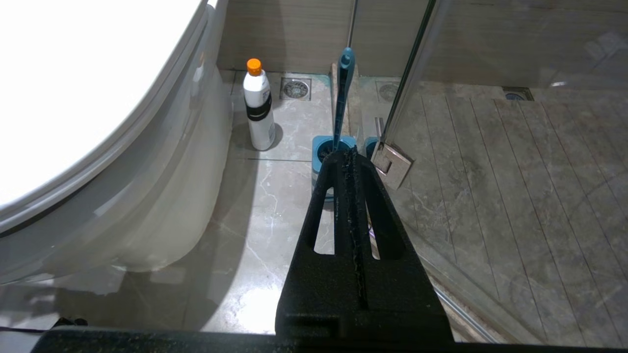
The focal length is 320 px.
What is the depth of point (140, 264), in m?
0.606
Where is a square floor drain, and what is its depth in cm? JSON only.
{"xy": [295, 91], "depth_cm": 92.1}
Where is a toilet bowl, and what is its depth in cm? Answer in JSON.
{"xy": [116, 133], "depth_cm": 33.8}
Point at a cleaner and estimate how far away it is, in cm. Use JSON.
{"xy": [258, 99], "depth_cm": 67.7}
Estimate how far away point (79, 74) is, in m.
0.388
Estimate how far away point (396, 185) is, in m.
0.522
